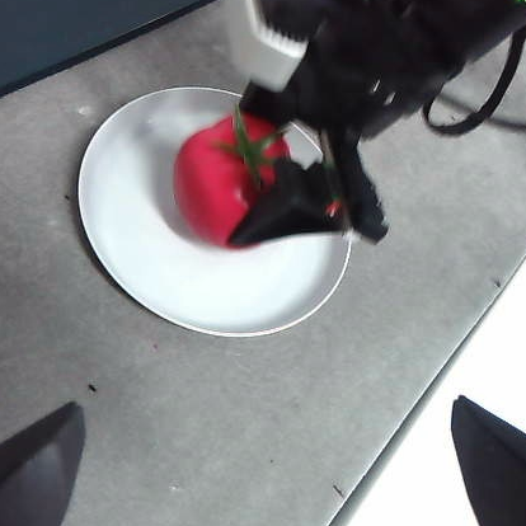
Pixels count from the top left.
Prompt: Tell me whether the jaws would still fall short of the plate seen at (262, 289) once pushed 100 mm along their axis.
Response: yep

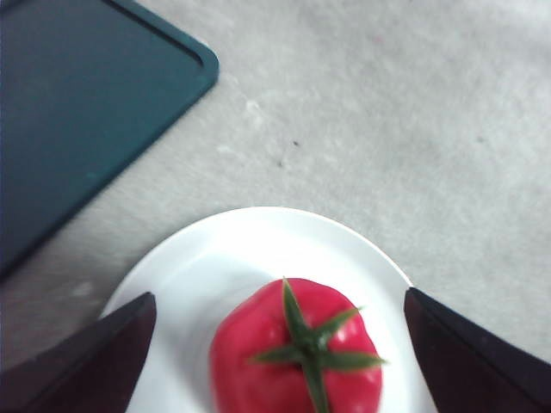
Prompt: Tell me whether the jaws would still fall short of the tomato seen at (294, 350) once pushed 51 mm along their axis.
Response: nope

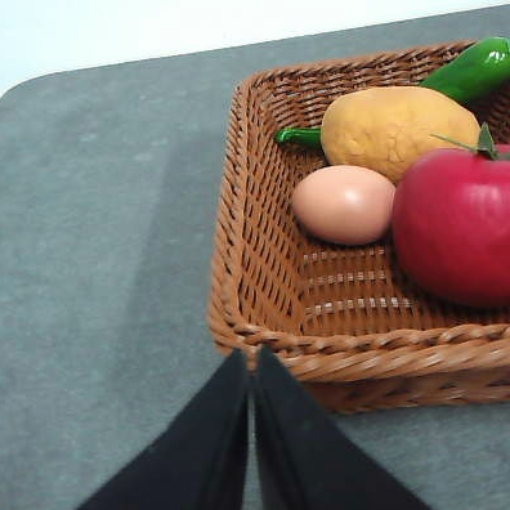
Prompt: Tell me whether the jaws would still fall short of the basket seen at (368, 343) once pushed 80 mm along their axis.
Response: nope

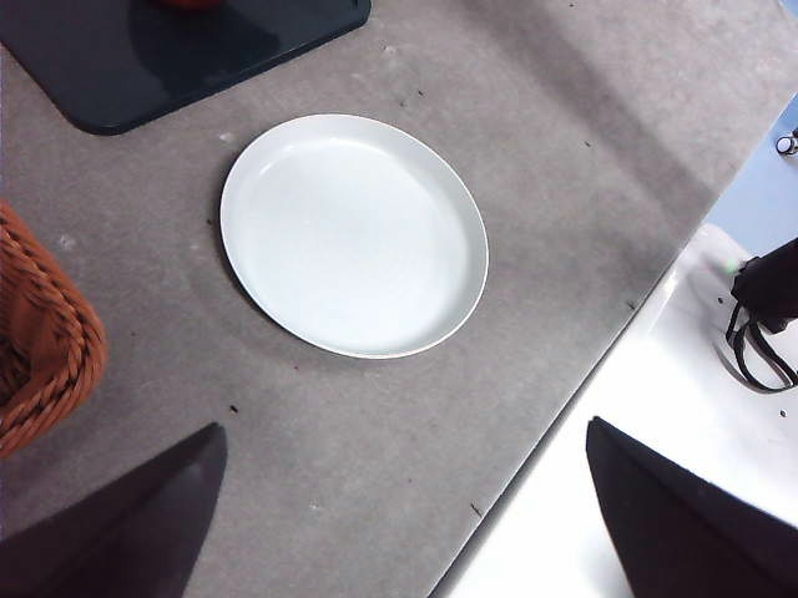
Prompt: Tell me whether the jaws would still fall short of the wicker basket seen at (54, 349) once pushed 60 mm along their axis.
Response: yep

